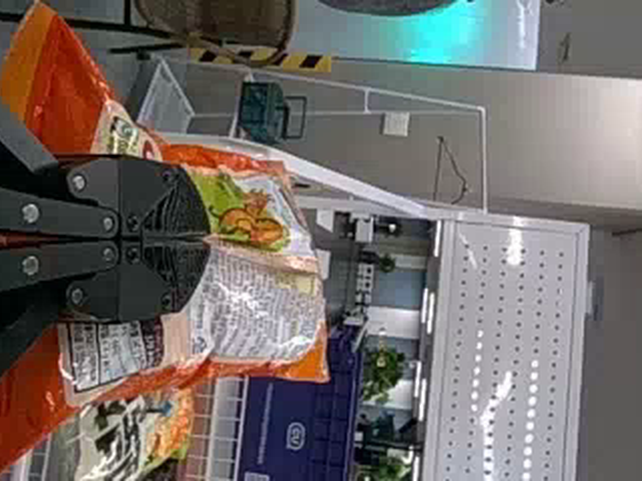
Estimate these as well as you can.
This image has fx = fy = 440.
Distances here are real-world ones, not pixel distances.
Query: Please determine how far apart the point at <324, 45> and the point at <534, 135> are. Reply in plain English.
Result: Just about 133 cm.
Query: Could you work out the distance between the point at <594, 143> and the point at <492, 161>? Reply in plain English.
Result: Somewhere around 51 cm.
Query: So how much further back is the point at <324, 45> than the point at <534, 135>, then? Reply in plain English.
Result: About 49 cm further away.
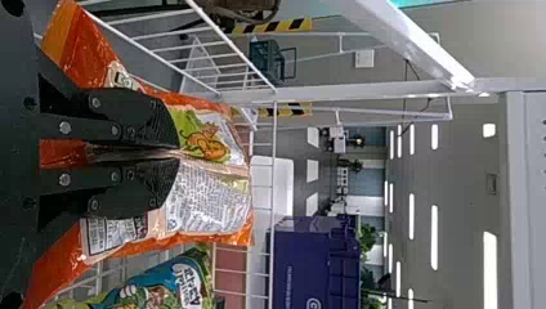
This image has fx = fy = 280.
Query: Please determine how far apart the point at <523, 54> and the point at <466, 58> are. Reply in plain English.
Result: Just about 29 cm.
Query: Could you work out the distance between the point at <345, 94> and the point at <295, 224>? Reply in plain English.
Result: Somewhere around 86 cm.
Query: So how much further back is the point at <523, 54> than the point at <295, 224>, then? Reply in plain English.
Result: About 53 cm further away.
